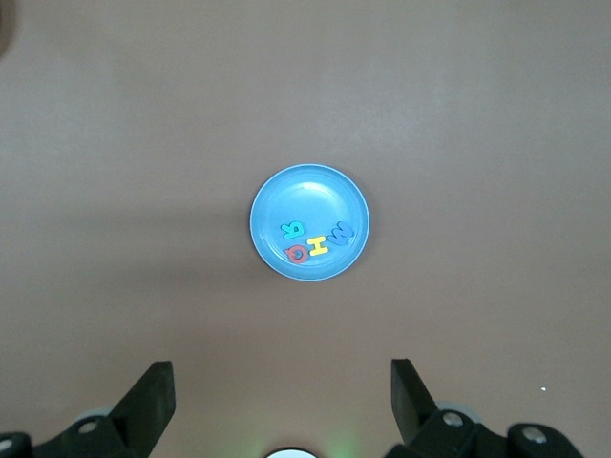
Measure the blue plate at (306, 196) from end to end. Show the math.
Real size ~ 20.0 cm
Edge pixels: (249, 222), (369, 222)
Size in the image = 369 - 249 = 120 px
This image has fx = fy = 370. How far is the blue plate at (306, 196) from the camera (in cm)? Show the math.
Depth = focal length * real size / size in the image = 370 * 20.0 / 120 = 61.7 cm
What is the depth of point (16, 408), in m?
0.71
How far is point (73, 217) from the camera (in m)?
0.64
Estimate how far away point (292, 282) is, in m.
0.66
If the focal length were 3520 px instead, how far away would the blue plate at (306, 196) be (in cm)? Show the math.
Depth = focal length * real size / size in the image = 3520 * 20.0 / 120 = 586.7 cm
